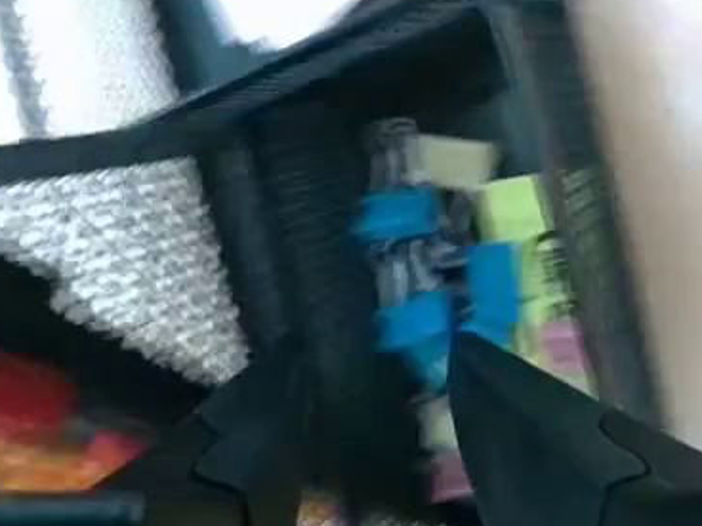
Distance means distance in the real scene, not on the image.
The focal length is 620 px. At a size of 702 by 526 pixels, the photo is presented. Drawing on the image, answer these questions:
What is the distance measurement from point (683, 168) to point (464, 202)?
1.62 inches

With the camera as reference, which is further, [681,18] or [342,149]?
[342,149]

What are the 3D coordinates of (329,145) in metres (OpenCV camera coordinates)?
(-0.005, -0.027, 0.141)

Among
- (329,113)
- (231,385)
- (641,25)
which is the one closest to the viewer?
(231,385)

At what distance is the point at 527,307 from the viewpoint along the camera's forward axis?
0.417 feet

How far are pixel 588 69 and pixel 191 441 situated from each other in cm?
9.1

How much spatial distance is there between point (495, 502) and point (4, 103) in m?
0.24

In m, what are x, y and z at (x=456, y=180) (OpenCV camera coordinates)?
(0.022, -0.017, 0.131)

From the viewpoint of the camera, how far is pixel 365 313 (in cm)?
14.5

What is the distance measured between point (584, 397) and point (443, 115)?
70 millimetres

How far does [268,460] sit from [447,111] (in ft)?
0.28

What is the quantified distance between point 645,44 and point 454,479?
10.1 centimetres

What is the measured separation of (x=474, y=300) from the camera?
0.441 ft

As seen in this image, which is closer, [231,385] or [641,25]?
[231,385]

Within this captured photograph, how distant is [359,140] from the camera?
0.14 m

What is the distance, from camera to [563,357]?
0.12 meters

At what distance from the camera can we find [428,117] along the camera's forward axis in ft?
0.43

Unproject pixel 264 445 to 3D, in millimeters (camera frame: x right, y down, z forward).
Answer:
(-10, 20, 68)

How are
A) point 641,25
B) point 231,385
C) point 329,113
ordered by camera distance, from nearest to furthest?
1. point 231,385
2. point 641,25
3. point 329,113

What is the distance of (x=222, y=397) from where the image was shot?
0.259ft

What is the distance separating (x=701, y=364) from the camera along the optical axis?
0.11 metres

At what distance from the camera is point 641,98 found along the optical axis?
0.11m

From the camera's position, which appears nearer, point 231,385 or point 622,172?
point 231,385
